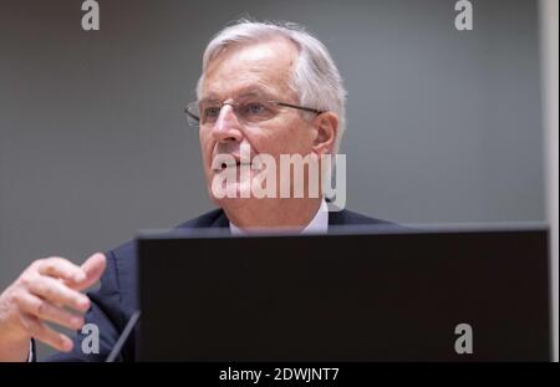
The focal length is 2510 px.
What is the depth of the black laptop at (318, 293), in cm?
210.4
